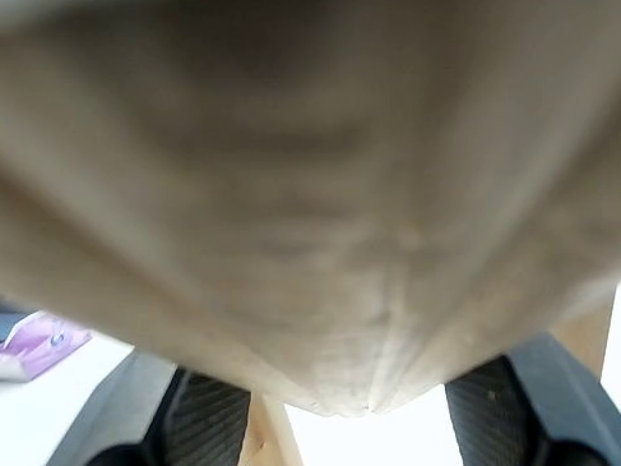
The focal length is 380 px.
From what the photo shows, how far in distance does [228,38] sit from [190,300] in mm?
31

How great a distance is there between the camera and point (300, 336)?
0.163 feet

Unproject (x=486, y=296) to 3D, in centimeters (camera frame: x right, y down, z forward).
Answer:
(2.3, 0.8, 4.9)

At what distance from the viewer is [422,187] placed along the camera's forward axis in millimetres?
39

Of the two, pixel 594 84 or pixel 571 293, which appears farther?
pixel 571 293

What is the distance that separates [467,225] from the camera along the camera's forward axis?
4.1 centimetres

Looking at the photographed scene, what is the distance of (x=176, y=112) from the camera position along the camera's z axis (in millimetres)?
46

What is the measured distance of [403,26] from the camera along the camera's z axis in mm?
37

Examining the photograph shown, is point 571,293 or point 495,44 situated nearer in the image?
point 495,44

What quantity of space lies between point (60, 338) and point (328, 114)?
0.78 meters

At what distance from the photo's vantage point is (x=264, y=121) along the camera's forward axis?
0.04 metres

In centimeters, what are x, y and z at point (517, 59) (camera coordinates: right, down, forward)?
(1.9, -1.6, 3.5)

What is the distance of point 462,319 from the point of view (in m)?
0.05

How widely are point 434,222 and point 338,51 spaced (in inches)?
0.79

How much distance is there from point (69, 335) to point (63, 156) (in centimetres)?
75.8

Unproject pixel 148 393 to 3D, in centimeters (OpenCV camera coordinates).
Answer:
(-2.4, 2.4, 5.9)

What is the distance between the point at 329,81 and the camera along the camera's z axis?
4.0 centimetres

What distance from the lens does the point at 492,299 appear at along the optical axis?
0.05 meters
